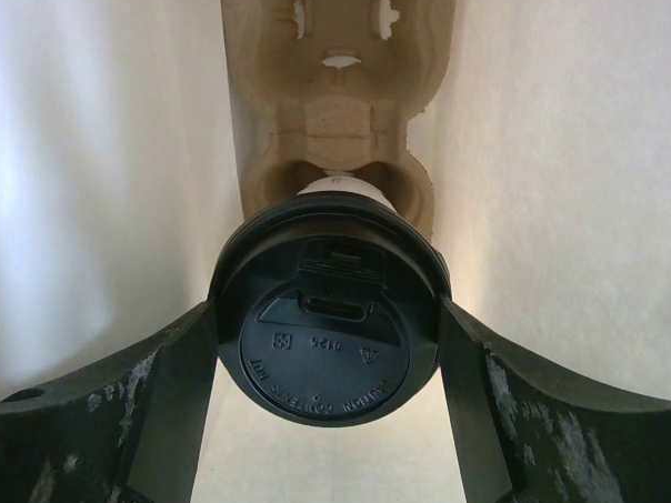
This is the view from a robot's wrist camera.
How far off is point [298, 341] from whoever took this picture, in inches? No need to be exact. 6 inches
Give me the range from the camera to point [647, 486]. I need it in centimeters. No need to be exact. 5 centimeters
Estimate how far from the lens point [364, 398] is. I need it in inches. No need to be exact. 6 inches
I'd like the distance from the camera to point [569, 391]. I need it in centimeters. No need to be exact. 7 centimeters
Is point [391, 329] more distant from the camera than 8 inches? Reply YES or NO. NO
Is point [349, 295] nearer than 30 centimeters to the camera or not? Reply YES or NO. YES
